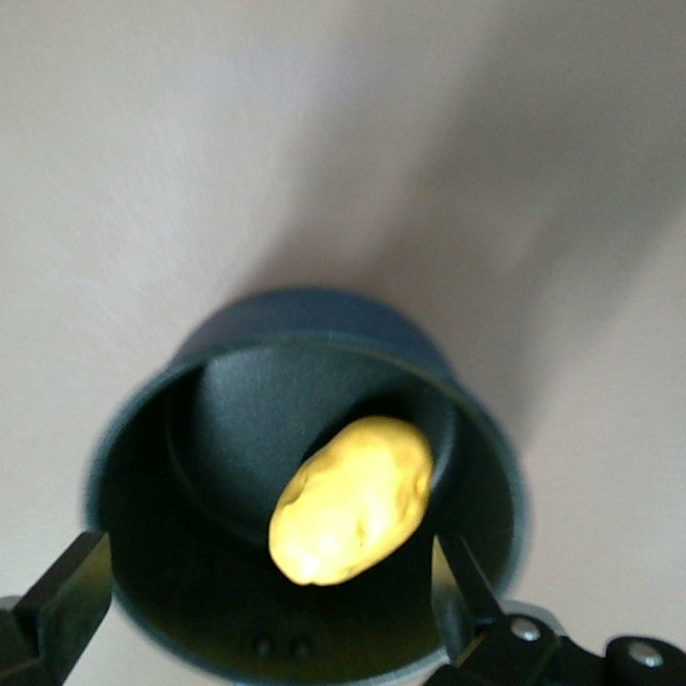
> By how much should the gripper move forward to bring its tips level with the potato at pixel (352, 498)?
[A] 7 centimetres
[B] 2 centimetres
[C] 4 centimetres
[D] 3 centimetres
A
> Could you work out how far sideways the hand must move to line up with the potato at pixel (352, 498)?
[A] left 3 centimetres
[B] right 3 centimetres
B
